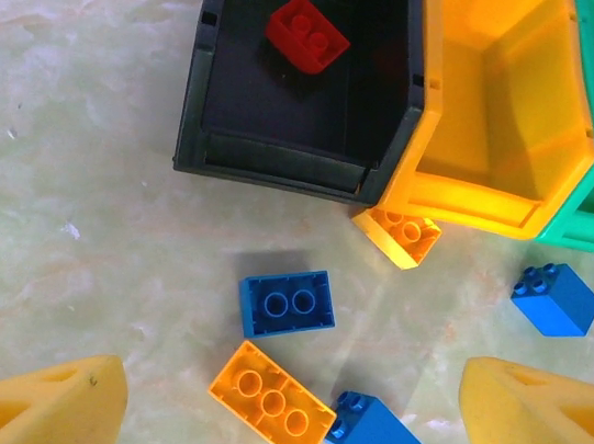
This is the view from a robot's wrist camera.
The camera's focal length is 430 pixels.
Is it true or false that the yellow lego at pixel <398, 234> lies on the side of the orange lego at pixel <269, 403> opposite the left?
true
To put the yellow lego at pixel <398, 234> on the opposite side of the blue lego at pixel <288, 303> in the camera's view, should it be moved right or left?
left
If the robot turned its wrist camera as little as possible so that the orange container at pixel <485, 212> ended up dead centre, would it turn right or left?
right
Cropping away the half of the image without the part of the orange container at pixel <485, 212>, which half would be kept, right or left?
right
